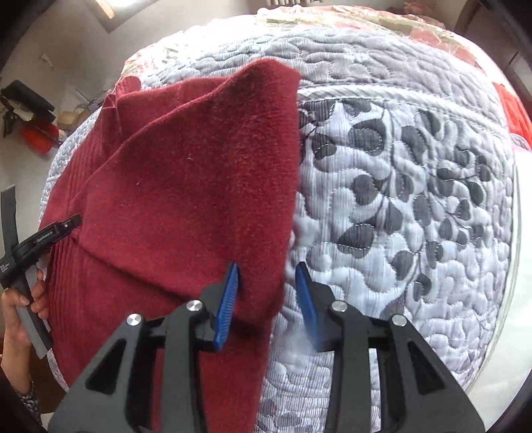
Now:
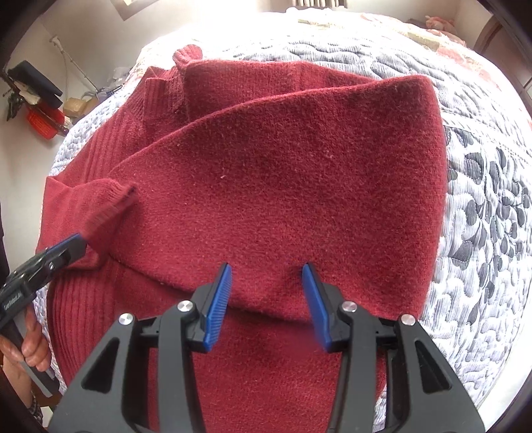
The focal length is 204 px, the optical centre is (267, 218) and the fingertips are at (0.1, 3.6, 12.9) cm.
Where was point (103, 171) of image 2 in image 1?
[80, 186]
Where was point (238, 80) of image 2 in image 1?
[146, 107]
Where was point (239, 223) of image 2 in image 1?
[145, 217]
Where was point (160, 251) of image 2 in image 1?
[105, 241]
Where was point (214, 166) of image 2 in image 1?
[134, 176]
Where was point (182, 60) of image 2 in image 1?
[117, 94]
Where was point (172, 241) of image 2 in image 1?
[112, 233]
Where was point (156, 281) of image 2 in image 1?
[104, 262]
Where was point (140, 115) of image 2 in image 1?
[100, 138]
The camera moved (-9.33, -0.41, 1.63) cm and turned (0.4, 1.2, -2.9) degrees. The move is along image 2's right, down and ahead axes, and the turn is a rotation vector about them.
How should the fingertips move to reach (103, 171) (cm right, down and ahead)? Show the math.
Same point in image 1: (80, 186)
Lens distortion: too large to triangulate
Depth ≈ 21.2 cm
Right of the camera ≈ -23.1 cm
Down from the camera ≈ -6.5 cm
Offset = (right, down, depth) - fingertips = (-23.1, -6.5, 21.2) - (0.1, 3.6, 12.9) = (-23.2, -10.1, 8.3) cm
Between the fingers? no
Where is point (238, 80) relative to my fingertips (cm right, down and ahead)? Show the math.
Same point in image 1: (146, 107)
Lens distortion: too large to triangulate
Depth ≈ 13.6 cm
Right of the camera ≈ -2.3 cm
Down from the camera ≈ -11.1 cm
Offset = (right, down, depth) - fingertips = (-2.3, -11.1, 13.6) - (0.1, 3.6, 12.9) = (-2.4, -14.7, 0.7) cm
Between the fingers? no
